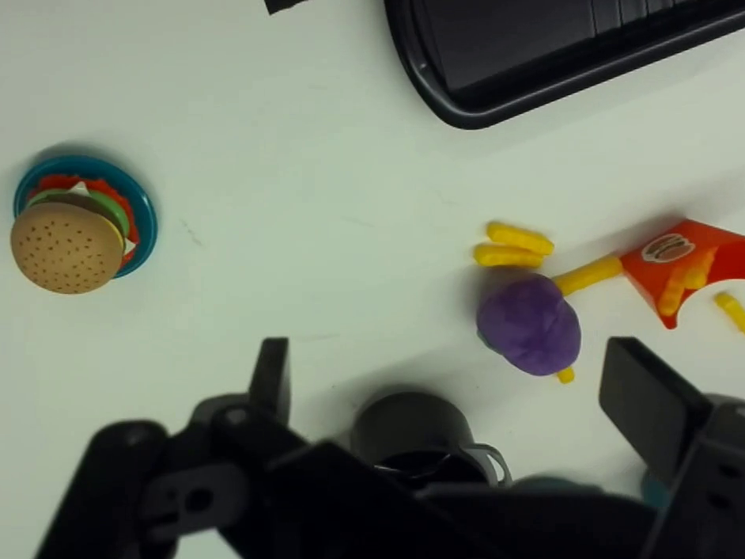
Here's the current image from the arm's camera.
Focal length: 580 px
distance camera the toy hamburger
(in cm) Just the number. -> 36.9
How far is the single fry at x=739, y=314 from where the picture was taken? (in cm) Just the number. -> 49.6
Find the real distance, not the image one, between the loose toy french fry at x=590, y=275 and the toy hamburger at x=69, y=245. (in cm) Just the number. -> 38.8
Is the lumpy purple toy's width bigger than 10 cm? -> No.
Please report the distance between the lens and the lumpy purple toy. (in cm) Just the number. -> 42.9
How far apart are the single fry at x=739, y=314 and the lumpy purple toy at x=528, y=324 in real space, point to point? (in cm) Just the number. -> 21.3
